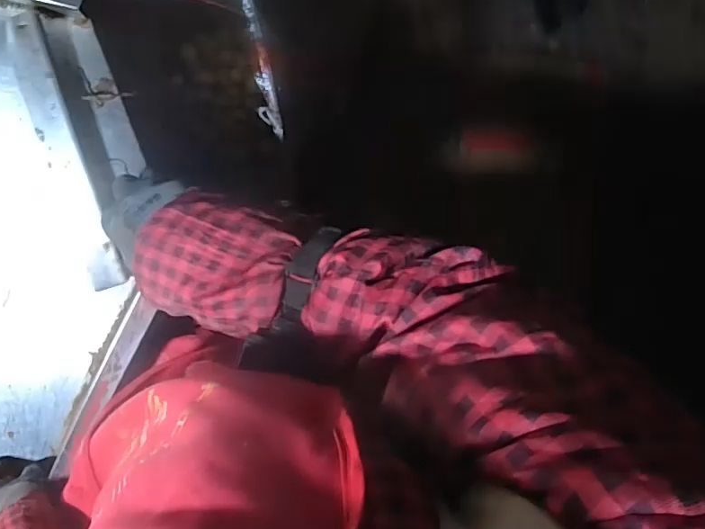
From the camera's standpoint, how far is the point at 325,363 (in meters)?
0.36

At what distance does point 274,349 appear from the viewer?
38.9 cm

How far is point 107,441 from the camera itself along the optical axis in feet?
1.37

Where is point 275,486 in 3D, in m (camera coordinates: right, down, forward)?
(-0.029, 0.089, 0.209)

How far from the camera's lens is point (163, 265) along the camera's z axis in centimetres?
41.0

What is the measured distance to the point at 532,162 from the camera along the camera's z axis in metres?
1.31

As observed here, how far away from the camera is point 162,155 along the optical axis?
38.85 inches

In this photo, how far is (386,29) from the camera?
1185 mm

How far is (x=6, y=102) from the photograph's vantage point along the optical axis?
471 millimetres

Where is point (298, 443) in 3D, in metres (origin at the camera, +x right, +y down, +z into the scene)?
(-0.022, 0.078, 0.234)

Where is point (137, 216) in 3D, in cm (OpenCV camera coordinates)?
(-18.3, -4.4, 45.0)

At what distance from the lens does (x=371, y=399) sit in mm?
304
